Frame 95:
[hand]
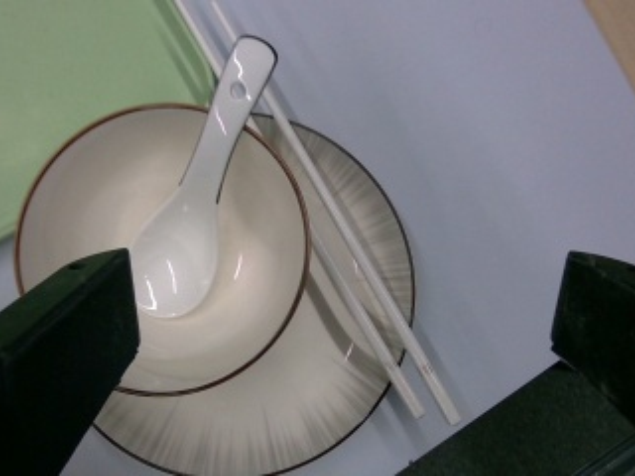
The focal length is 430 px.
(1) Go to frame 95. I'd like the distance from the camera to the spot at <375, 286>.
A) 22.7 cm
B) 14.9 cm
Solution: A
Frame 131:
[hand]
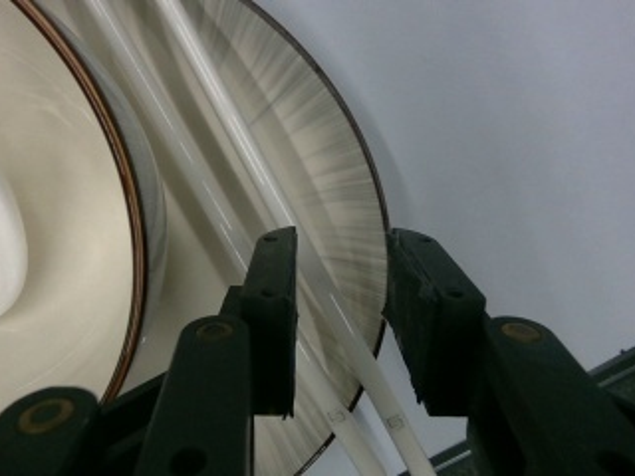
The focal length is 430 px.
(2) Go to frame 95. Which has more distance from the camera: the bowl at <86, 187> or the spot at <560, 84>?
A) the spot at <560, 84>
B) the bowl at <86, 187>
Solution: A
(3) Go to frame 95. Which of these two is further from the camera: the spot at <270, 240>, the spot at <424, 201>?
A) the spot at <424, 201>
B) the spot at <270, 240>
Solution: A
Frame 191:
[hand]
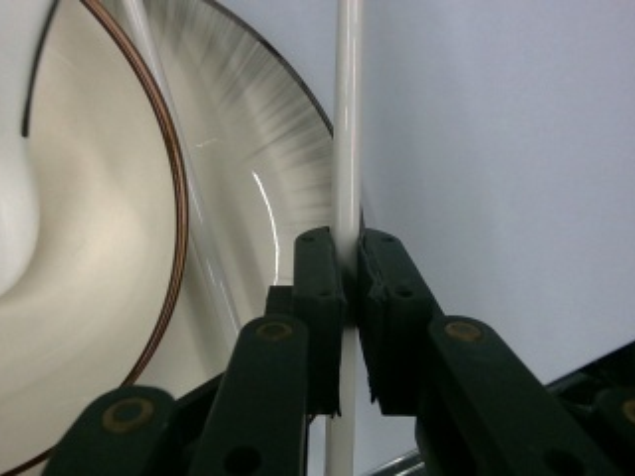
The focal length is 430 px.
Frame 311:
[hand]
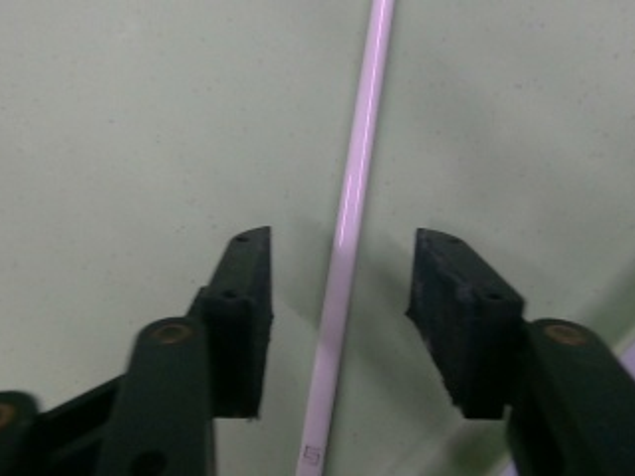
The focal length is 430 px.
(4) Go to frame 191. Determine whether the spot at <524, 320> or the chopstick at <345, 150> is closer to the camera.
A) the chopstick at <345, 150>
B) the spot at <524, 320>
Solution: A
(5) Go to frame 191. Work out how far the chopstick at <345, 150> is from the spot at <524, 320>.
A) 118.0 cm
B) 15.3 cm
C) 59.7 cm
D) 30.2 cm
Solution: B
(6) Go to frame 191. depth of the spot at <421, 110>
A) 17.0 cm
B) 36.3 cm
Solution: A
